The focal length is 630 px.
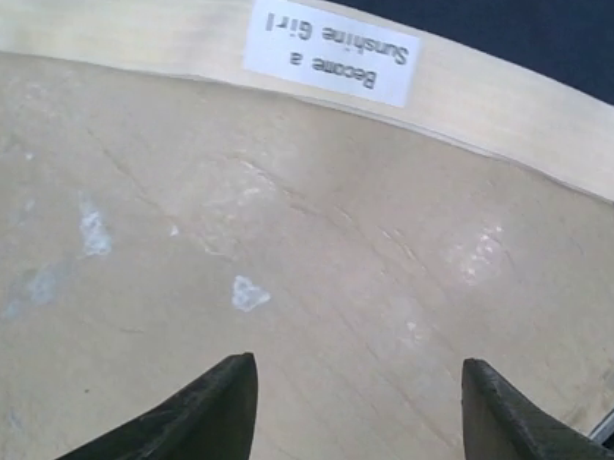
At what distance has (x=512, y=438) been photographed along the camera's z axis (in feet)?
0.29

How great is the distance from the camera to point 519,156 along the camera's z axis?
257mm

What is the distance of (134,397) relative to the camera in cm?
31.0

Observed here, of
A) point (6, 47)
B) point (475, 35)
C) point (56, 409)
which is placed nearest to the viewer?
point (475, 35)

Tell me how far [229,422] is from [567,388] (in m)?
0.22

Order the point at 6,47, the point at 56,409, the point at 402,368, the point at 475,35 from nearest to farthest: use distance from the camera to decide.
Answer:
1. the point at 475,35
2. the point at 6,47
3. the point at 402,368
4. the point at 56,409

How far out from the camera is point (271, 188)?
27.2 centimetres

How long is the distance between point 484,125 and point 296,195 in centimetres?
8.3

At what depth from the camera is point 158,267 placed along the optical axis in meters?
0.29

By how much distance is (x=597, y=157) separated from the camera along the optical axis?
254mm

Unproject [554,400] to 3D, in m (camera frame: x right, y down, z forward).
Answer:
(0.121, 0.083, 0.292)

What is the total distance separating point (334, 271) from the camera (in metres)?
0.28

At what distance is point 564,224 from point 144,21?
0.625 ft

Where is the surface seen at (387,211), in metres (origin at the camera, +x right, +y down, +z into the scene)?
(0.035, -0.008, 0.271)

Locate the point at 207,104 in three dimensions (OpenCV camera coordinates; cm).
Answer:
(-3.9, -5.0, 26.4)

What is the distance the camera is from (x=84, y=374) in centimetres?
30.8

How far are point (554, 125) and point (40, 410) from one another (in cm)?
27.1

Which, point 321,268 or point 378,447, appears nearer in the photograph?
point 321,268

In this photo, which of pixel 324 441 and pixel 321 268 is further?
pixel 324 441

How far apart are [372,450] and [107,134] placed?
191 mm

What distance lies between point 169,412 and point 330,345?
18.9 centimetres

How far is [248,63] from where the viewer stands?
256 millimetres

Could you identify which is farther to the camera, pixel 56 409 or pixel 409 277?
pixel 56 409
